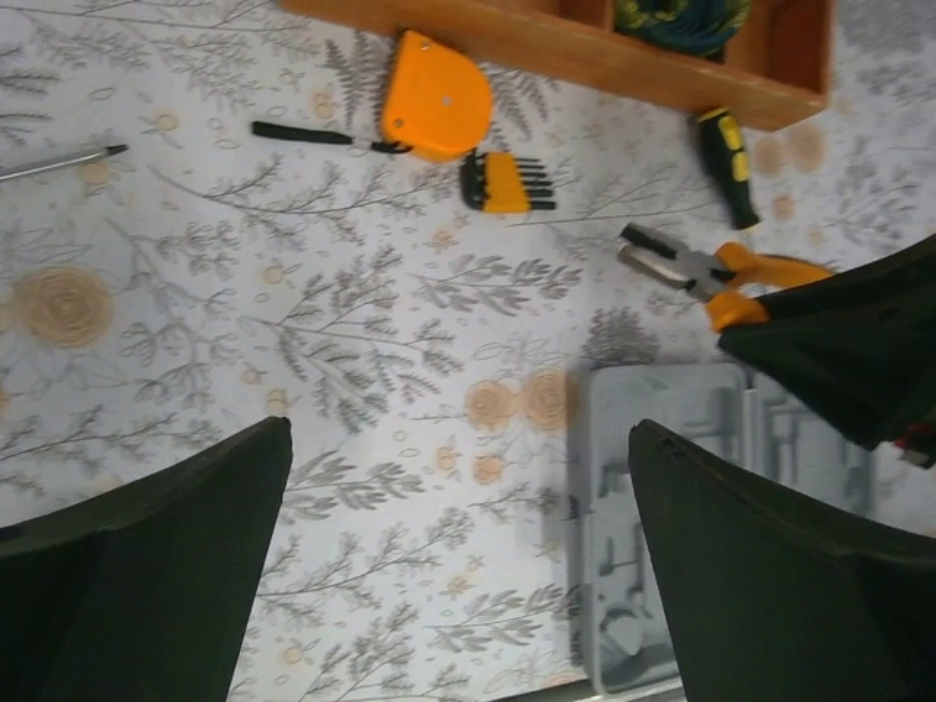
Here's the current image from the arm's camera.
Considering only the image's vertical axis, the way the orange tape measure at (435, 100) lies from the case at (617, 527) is up.
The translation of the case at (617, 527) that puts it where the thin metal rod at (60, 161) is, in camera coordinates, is 28.2 cm left, 19.8 cm up and 9.9 cm back.
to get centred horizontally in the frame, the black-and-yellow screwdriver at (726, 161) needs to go left.
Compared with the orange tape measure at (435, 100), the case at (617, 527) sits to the right in the photo.
